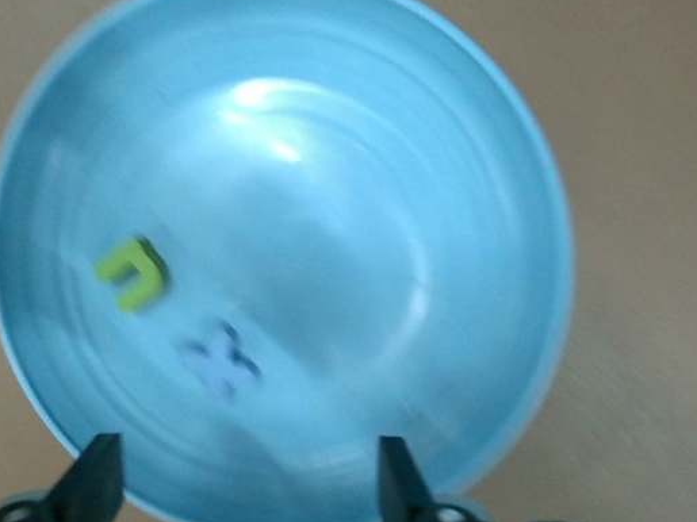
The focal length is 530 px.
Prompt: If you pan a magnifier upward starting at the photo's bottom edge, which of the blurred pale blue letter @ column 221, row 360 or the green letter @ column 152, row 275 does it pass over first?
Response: the blurred pale blue letter

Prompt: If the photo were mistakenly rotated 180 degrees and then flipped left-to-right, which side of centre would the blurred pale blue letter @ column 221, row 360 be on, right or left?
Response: left

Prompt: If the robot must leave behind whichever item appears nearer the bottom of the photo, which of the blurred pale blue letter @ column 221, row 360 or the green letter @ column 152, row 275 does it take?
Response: the green letter

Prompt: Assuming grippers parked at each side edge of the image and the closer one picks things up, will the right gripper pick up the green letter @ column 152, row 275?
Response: no

